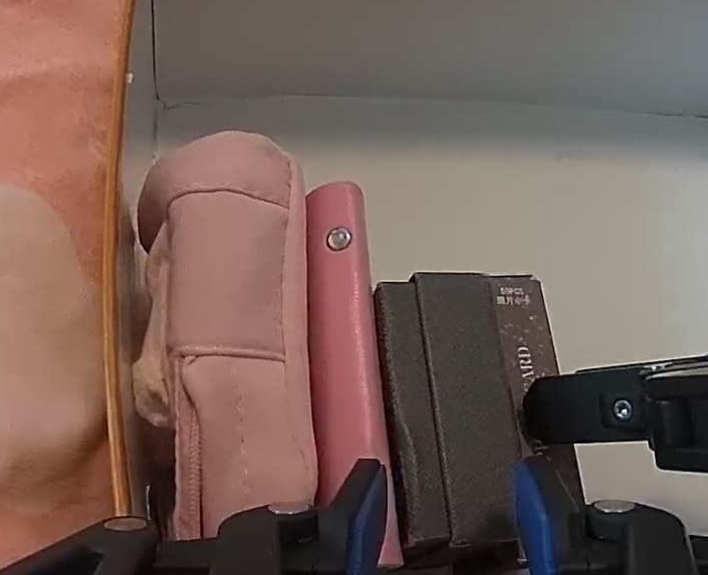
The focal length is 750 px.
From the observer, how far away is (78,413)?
0.20 meters

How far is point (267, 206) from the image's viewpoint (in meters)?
0.19

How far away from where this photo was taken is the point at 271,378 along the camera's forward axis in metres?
0.17

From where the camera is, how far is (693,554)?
0.09 meters

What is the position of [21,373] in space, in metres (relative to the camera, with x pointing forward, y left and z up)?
(0.187, 0.090, -0.022)

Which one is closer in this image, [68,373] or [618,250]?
[68,373]

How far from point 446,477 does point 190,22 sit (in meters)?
0.19

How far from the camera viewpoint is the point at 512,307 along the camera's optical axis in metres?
0.23

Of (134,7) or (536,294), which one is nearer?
(134,7)

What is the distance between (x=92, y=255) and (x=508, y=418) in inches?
5.27

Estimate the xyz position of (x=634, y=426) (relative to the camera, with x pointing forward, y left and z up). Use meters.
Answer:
(0.150, -0.059, -0.030)

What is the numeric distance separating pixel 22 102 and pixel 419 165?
0.538 feet

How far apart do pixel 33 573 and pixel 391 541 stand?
0.338 ft

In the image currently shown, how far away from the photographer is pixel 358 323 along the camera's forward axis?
19.1 cm

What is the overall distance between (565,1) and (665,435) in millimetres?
210

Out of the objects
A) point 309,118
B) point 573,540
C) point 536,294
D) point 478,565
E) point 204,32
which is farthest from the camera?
point 309,118

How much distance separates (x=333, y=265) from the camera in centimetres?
19.6

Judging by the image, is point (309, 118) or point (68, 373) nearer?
point (68, 373)

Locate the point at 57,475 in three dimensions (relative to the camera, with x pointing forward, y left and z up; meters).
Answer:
(0.185, 0.080, -0.049)

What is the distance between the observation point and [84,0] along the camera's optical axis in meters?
0.26

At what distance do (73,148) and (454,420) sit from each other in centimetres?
15.2

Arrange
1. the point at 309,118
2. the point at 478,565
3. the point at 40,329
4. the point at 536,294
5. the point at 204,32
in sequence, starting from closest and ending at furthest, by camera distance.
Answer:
the point at 478,565 → the point at 40,329 → the point at 536,294 → the point at 204,32 → the point at 309,118

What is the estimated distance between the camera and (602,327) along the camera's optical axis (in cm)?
29.4
